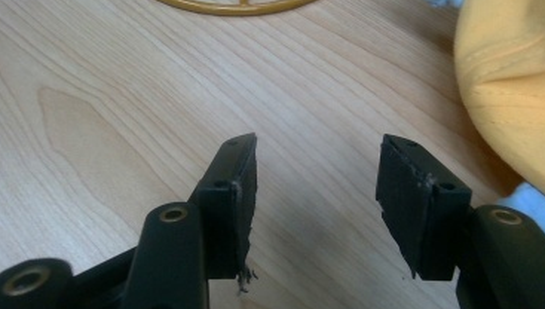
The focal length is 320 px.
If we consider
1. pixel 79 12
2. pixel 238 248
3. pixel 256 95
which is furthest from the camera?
pixel 79 12

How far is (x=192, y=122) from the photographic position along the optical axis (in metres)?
0.14

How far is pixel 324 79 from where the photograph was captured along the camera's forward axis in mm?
154

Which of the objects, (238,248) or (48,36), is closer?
(238,248)

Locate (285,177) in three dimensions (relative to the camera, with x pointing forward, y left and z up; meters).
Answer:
(0.132, -0.006, -0.009)

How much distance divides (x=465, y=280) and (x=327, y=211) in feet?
0.20

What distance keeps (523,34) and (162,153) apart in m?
0.15

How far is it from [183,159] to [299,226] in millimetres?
54

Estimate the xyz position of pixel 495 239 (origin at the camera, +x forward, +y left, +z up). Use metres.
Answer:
(0.059, -0.042, -0.016)

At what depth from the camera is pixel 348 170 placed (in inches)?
5.29

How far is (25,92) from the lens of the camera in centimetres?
14.8

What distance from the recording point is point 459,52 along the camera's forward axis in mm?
123

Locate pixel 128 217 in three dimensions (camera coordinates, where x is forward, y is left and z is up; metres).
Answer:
(0.124, 0.054, -0.024)

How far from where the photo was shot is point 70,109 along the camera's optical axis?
144 mm

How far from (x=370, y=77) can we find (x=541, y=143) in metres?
0.08

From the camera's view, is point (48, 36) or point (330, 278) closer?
point (330, 278)

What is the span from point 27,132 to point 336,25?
0.15 m

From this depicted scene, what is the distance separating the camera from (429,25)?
6.76 inches

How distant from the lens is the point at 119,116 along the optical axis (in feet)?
0.47

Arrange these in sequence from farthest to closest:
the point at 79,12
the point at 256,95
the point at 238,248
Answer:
the point at 79,12 > the point at 256,95 > the point at 238,248

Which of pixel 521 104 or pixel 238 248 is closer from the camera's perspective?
pixel 238 248

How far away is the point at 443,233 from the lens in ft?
0.23
